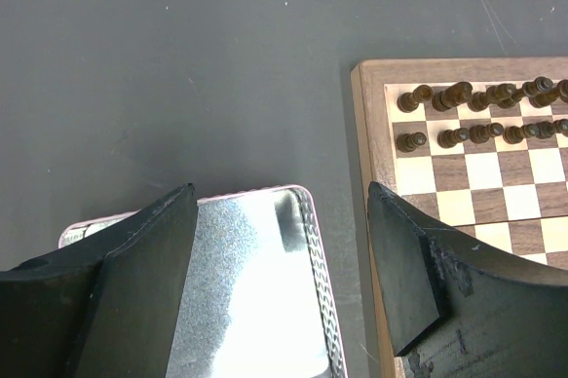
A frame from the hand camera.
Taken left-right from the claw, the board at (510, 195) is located 19.4cm right.
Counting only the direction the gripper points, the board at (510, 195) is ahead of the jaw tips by 9.2cm.
